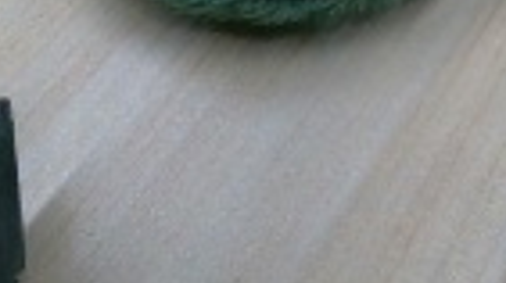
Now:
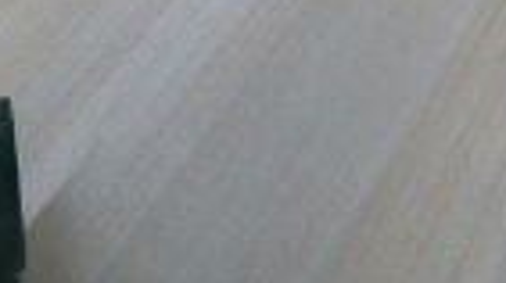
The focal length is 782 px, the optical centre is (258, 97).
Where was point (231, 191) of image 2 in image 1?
[222, 177]
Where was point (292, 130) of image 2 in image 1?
[285, 119]
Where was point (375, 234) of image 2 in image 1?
[362, 224]
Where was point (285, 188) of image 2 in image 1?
[275, 175]
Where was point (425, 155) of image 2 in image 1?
[416, 148]
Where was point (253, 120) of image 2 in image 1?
[246, 107]
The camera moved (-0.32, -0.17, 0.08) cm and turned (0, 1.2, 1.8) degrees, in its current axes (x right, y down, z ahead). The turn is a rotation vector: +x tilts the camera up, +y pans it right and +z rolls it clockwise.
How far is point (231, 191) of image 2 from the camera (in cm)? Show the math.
Match in image 1: (222, 177)
Lens distortion: small
Corrected for the turn = (222, 177) rotated by (0, -1.2, -1.8) degrees = (208, 178)
Shift in x = 208 − 231 = -23 px
Pixels from centre = 208 − 258 = -50 px
Depth = (focal length × move right − pixels from centre × move ahead) ÷ shift = (782 × (-0.32) − (-50) × 0.08) ÷ (-23) = (-250.24 − (-4)) ÷ (-23) = -246.24 ÷ (-23) = 10.7 cm
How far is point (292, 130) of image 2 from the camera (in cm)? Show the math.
Match in image 1: (285, 119)
Lens distortion: small
Corrected for the turn = (285, 119) rotated by (0, -1.2, -1.8) degrees = (269, 118)
Shift in x = 269 − 292 = -23 px
Pixels from centre = 269 − 258 = 11 px
Depth = (focal length × move right − pixels from centre × move ahead) ÷ shift = (782 × (-0.32) − 11 × 0.08) ÷ (-23) = (-250.24 − 0.88) ÷ (-23) = -251.12 ÷ (-23) = 10.9 cm
